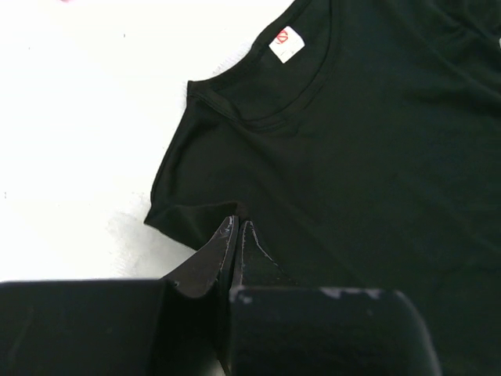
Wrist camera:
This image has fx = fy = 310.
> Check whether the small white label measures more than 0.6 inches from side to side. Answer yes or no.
yes
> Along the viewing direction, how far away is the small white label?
Roughly 11.6 inches.
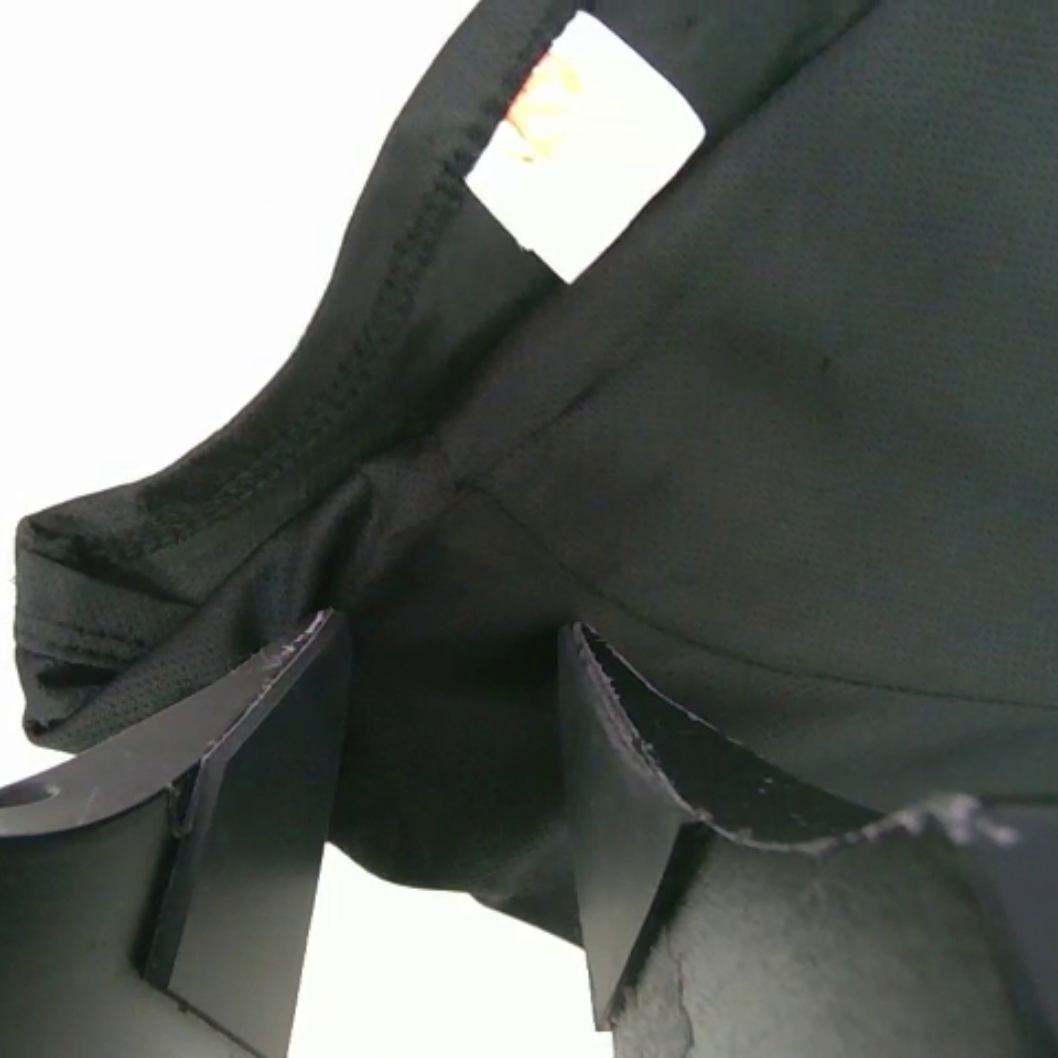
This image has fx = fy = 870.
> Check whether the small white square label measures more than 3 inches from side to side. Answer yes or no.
no
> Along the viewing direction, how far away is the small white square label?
Roughly 4.9 inches.
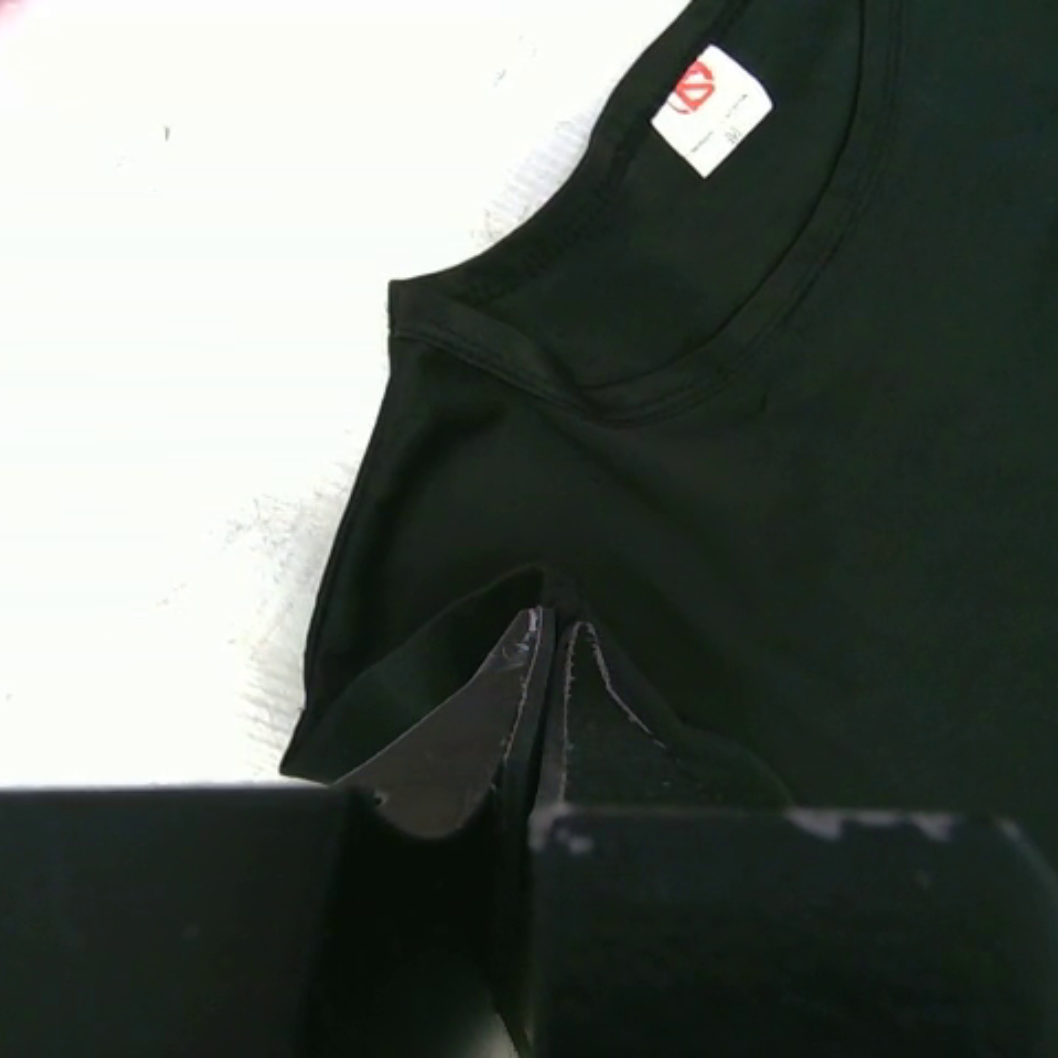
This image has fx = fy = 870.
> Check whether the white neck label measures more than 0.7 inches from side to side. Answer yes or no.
yes
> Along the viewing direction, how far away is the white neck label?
Roughly 9.5 inches.
